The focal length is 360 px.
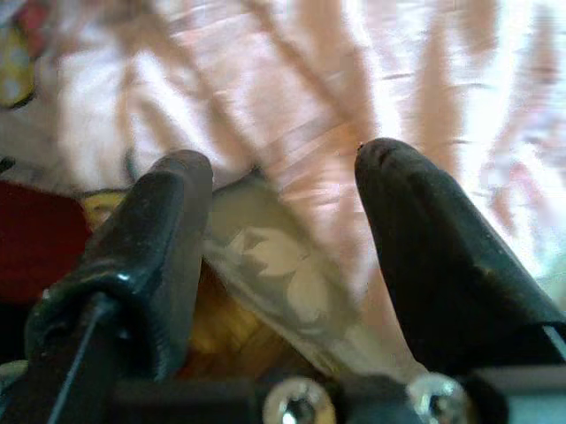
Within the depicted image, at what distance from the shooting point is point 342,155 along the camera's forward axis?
0.185m

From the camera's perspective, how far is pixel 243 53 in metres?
0.202

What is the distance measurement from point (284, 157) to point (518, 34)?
13.7cm

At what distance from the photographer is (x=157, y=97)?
20.8 centimetres

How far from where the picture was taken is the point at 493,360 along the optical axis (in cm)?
6.2

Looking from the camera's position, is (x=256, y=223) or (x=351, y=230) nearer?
(x=351, y=230)

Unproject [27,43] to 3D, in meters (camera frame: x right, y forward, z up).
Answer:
(-0.169, 0.237, 0.112)

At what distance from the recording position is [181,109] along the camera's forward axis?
207 mm

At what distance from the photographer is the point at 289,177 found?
194 mm

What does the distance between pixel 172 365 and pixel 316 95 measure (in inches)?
6.27

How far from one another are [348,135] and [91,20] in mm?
176

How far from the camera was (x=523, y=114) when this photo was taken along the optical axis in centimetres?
17.8

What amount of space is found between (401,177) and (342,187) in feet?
0.362

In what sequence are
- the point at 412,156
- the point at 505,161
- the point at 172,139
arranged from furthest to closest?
the point at 172,139 > the point at 505,161 > the point at 412,156

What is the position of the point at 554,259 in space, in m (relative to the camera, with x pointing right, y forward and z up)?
(0.132, 0.166, -0.024)

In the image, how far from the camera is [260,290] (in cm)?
25.1

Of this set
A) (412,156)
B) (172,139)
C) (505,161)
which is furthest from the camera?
(172,139)

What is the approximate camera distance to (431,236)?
0.062 meters

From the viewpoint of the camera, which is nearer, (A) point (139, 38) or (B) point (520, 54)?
(B) point (520, 54)

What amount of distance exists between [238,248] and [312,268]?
0.187 feet

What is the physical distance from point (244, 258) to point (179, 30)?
0.486 feet

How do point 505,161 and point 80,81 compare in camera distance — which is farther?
point 80,81

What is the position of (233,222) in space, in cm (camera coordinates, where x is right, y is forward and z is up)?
(-3.0, 23.5, -0.8)
